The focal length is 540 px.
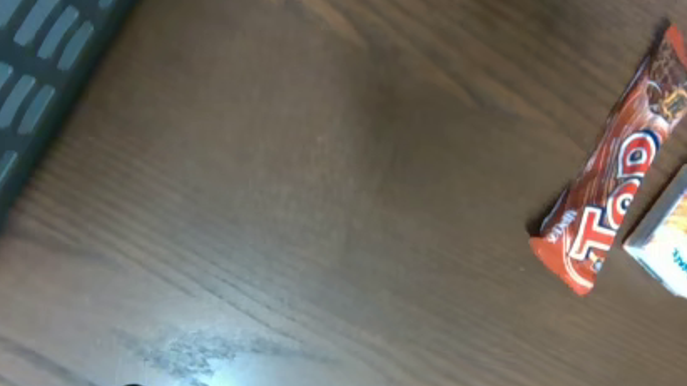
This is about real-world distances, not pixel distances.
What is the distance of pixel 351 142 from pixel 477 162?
0.262 feet

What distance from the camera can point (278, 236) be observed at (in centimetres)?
33.4

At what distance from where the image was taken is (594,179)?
1.063ft

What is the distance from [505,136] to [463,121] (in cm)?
2.9

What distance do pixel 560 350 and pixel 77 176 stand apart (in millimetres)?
313

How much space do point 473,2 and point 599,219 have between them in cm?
15.9

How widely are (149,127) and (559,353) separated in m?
0.289

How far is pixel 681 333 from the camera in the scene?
0.334 metres

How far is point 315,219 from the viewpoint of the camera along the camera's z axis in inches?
13.21

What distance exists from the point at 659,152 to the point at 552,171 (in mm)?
77

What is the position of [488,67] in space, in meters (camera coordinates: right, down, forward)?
(0.094, -0.080, 0.344)

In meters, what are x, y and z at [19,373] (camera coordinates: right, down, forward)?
(-0.183, 0.103, 0.327)

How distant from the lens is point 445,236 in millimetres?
336

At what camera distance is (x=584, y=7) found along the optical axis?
34.7cm

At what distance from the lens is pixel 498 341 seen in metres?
0.332

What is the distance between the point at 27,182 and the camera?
33.4cm

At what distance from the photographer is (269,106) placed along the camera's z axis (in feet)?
1.114

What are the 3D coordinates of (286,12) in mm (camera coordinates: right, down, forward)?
(-33, -109, 344)
